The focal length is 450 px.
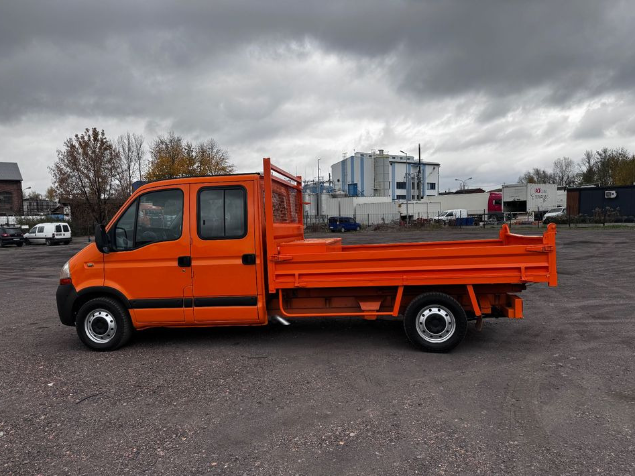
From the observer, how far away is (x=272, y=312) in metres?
5.78

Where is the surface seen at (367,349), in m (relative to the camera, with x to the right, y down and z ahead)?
(0.63, 1.41, 5.68)

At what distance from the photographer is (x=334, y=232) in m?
45.9

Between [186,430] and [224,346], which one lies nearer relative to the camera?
[186,430]

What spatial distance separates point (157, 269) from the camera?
560 cm

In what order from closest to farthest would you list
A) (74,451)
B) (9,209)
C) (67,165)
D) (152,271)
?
(74,451) → (152,271) → (67,165) → (9,209)

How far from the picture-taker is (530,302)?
8.67m

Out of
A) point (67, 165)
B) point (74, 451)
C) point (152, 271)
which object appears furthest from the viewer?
point (67, 165)

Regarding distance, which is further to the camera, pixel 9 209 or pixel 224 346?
pixel 9 209

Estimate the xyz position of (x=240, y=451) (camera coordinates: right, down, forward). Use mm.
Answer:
(-573, 1588, 3349)

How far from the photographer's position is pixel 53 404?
424 centimetres

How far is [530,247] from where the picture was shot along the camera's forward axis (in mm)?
5150

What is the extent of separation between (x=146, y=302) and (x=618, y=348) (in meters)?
5.86

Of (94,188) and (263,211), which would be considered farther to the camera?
(94,188)

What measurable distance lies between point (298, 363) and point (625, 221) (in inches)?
1720

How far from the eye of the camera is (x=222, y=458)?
3255 mm

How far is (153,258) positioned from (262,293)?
143cm

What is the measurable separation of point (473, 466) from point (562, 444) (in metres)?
0.79

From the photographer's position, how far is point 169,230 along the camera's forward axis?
5.62 meters

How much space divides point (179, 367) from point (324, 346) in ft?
6.00

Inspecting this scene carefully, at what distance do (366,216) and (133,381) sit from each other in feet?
160

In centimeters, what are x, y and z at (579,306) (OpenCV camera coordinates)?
(469, 123, 807)

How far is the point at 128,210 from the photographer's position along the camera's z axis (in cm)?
571
